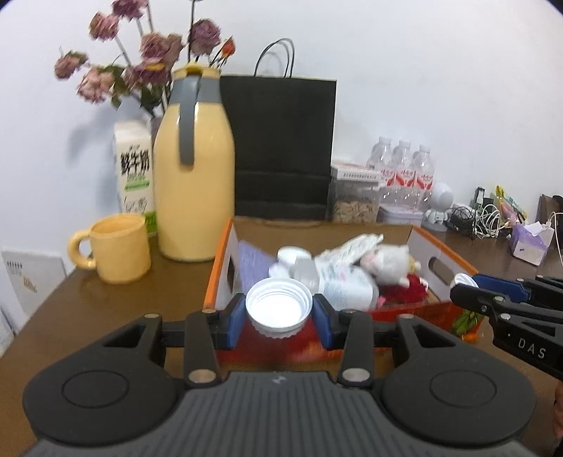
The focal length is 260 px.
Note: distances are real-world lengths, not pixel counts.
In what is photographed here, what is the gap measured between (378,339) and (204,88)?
39.3cm

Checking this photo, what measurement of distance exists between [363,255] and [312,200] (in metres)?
0.260

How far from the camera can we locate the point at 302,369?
22.5cm

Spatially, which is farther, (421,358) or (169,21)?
(169,21)

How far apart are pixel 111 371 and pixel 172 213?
14.02 inches

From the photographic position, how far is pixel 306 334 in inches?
8.34

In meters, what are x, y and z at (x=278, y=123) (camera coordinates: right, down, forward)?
(-0.002, -0.219, 0.483)

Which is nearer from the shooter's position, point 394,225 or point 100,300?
point 100,300

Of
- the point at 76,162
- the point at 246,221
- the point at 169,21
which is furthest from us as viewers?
the point at 76,162

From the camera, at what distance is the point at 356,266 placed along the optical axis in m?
0.289

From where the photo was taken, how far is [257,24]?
0.479 m

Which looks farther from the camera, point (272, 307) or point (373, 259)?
point (373, 259)

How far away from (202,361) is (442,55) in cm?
86.7

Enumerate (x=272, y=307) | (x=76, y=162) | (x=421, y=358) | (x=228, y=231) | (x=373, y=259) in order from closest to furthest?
(x=421, y=358), (x=272, y=307), (x=373, y=259), (x=228, y=231), (x=76, y=162)

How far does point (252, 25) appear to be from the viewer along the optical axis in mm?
479

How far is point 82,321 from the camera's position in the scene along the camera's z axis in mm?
243

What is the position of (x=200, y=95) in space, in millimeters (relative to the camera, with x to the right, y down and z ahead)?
(-119, -209, 342)

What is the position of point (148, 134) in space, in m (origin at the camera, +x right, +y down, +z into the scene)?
(-0.253, -0.194, 0.435)

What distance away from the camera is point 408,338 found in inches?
2.99

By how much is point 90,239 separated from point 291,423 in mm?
380

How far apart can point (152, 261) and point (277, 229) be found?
0.701 feet

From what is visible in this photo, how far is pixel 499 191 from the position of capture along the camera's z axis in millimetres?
656

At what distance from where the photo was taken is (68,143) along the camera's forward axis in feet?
1.740
